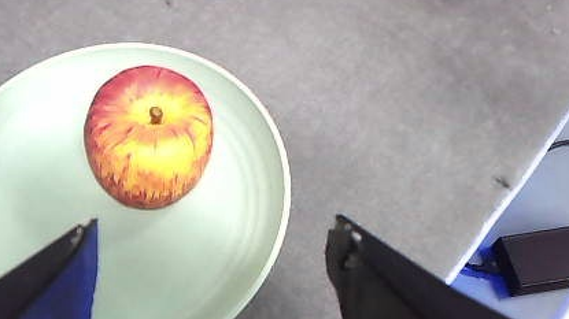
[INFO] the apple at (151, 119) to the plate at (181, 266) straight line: 8.4 cm
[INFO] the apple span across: 6.7 cm
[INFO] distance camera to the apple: 32.0 cm
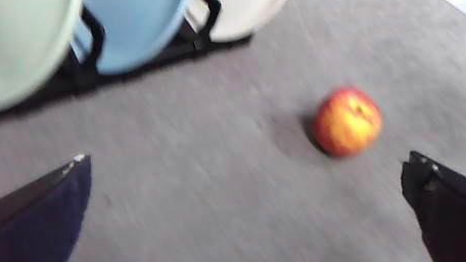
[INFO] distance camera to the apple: 50.2 cm
